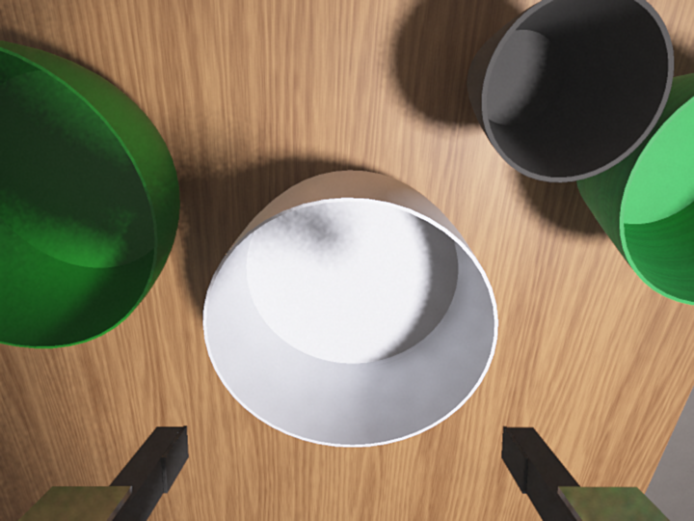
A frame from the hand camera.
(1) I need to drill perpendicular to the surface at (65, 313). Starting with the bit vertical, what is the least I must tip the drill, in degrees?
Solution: 80°.
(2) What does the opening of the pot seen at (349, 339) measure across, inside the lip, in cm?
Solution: 12.8 cm.
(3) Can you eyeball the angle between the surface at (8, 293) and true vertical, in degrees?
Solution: 11°.
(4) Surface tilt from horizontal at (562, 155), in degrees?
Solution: 83°.
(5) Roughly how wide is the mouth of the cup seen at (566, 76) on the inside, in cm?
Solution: 5.8 cm.
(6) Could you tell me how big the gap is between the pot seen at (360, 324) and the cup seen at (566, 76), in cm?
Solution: 3.4 cm.
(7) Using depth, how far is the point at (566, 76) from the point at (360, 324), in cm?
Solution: 16.5 cm.
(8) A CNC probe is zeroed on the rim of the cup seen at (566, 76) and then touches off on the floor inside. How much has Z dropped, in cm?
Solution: 6.4 cm.
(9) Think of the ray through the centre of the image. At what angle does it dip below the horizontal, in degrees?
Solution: 65°.
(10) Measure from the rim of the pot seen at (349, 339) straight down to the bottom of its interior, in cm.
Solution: 6.1 cm.
